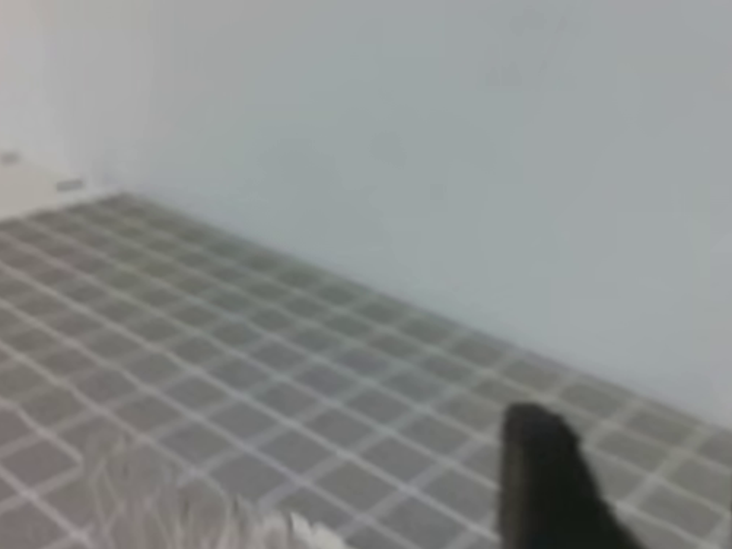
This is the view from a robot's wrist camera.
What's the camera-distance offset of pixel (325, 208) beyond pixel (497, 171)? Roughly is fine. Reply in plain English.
The gap is 5 inches.
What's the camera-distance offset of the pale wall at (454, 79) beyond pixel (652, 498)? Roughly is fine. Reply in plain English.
The gap is 6 inches.
